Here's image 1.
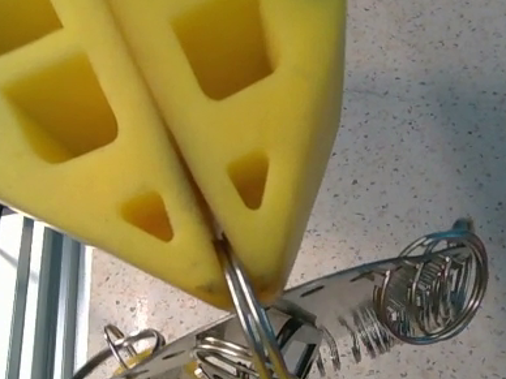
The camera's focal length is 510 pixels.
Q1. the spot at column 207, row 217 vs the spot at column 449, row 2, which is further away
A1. The spot at column 449, row 2 is the more distant one.

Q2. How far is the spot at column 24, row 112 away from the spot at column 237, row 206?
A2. approx 2.9 centimeters

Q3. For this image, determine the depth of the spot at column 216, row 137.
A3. Roughly 6.3 centimeters.

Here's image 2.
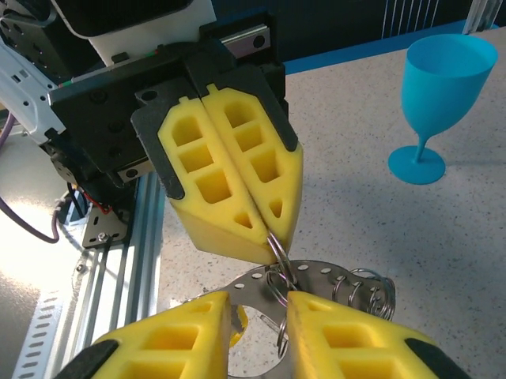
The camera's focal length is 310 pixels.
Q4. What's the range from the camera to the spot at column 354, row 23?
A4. It's about 66.1 centimeters away.

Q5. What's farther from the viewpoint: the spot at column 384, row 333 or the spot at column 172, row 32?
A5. The spot at column 172, row 32 is more distant.

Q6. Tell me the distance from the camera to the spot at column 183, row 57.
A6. 12.8 centimeters, roughly.

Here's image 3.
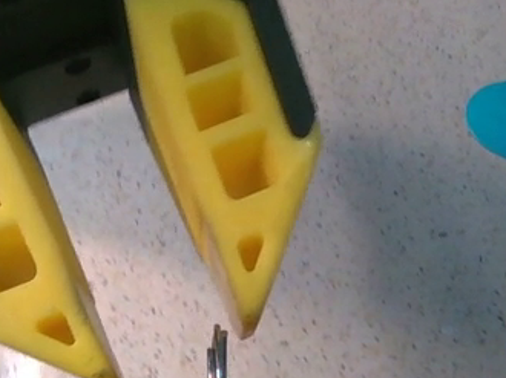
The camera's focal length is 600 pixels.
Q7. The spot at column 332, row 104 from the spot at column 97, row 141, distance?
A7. Roughly 17.7 centimeters in a straight line.

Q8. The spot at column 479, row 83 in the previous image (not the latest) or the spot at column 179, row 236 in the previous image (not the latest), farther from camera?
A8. Farther: the spot at column 179, row 236 in the previous image (not the latest)

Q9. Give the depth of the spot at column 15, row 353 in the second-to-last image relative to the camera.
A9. That's 36.7 centimeters.

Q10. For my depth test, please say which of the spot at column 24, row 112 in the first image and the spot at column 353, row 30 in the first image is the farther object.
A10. That would be the spot at column 353, row 30 in the first image.

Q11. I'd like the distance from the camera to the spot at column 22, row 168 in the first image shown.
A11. I'd say 6.2 centimeters.

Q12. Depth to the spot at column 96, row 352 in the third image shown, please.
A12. It's roughly 9.7 centimeters from the lens.

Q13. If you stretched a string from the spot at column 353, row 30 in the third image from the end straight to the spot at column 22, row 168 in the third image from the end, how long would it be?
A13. Straight line: 40.0 centimeters.

